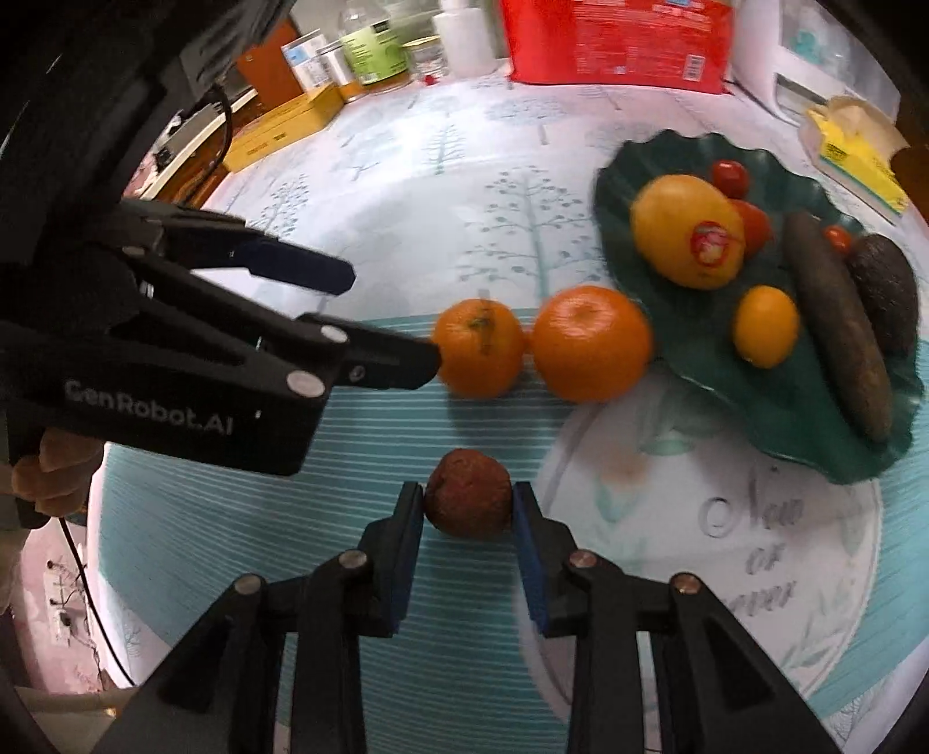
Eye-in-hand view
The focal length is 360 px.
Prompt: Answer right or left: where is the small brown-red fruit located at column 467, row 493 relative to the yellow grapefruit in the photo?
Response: Left

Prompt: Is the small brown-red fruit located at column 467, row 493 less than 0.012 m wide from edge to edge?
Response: No

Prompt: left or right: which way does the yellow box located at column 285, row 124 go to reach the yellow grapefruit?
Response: Right

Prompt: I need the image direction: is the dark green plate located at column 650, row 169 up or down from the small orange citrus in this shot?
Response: Up

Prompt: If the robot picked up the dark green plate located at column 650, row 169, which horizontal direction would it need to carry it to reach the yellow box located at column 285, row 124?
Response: Left

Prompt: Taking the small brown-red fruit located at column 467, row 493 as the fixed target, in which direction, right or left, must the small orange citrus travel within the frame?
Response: Left

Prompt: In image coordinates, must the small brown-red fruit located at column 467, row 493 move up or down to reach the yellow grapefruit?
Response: Up

